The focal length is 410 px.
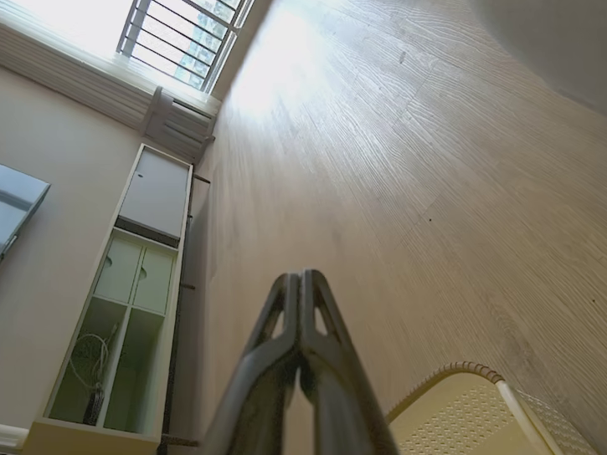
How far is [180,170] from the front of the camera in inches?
100.17

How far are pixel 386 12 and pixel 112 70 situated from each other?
8.905ft

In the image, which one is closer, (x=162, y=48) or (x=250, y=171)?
(x=250, y=171)

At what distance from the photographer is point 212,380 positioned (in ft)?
4.937

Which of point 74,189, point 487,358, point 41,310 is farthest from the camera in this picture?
point 74,189

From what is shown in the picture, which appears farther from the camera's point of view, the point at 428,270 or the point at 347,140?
the point at 347,140

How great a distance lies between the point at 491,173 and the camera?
0.689 metres

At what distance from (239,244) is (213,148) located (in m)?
1.639

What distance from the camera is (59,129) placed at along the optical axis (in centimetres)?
293.7

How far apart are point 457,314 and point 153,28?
3778mm

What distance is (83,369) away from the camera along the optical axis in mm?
1515

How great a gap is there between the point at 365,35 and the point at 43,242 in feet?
6.019

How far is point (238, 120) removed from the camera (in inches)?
108.37

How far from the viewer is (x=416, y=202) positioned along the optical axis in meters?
0.834

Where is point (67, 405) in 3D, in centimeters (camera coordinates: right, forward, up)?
(-81.1, 140.8, -61.2)

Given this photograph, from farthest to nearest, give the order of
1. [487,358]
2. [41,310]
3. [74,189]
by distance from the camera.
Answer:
[74,189] → [41,310] → [487,358]

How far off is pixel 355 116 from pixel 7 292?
1652mm

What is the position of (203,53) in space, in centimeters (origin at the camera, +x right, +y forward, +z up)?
(-90.3, 368.0, 158.3)

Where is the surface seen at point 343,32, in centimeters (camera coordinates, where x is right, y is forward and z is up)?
(15.3, 154.9, 74.3)

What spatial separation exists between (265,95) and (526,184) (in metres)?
1.869

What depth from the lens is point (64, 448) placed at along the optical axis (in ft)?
3.692

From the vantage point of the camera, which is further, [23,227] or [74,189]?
[74,189]

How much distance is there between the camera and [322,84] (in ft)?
5.114
